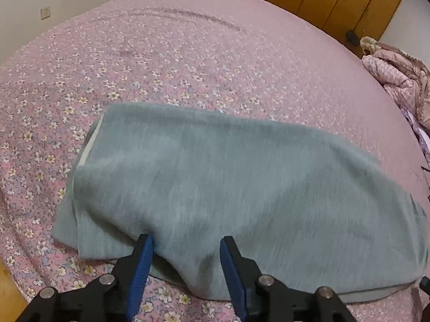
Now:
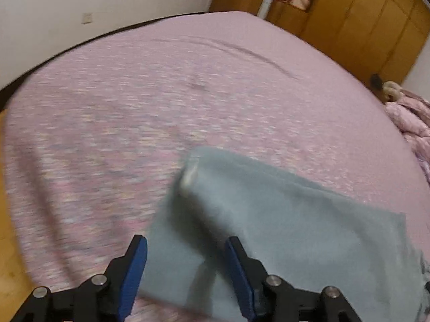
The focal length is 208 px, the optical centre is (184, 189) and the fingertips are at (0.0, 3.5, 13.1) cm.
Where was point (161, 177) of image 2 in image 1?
[79, 138]
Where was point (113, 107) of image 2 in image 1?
[44, 88]
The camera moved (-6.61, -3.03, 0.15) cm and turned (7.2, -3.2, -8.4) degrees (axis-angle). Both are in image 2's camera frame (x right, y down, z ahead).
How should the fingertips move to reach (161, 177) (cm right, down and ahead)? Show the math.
Same point in image 1: (79, 138)
Lens distortion: too large to triangulate
Depth ≈ 19.0 cm
Right of the camera = (x - centre x) · depth / focal length = (161 - 184) · 19.0 / 208 = -2.1 cm
Down from the camera = (y - centre y) · depth / focal length = (177 - 189) · 19.0 / 208 = -1.1 cm
From the fingertips = (right, down, depth) - fingertips = (-2.1, -1.1, 19.0) - (0.0, 3.5, 13.1) = (-2.1, -4.6, 5.9) cm
Would the fingertips close on that exact spot? no
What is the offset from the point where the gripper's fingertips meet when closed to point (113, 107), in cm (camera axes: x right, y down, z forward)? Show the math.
Same point in image 1: (44, 88)
Lens distortion: too large to triangulate
Depth ≈ 22.5 cm
Right of the camera ≈ -8.5 cm
Down from the camera ≈ -9.9 cm
From the fingertips = (right, down, depth) - fingertips = (-8.5, -9.9, 22.5) - (0.0, 3.5, 13.1) = (-8.5, -13.4, 9.4) cm
Would the fingertips close on that exact spot? no
